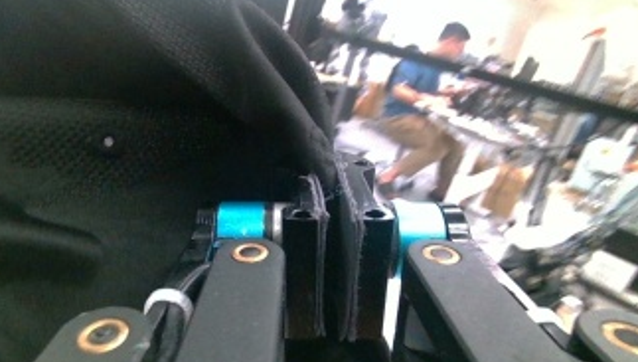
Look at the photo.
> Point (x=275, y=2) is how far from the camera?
around 2.84 m
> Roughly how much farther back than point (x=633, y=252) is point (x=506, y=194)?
around 0.85 m
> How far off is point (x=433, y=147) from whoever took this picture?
around 3.21 m
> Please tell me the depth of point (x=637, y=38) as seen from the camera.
around 1.84 m
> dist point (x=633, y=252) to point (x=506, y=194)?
around 0.96 m
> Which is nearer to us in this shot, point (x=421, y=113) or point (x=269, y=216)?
point (x=269, y=216)
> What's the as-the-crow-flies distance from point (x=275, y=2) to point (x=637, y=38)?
around 1.96 m
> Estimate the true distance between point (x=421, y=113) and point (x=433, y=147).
around 0.26 m
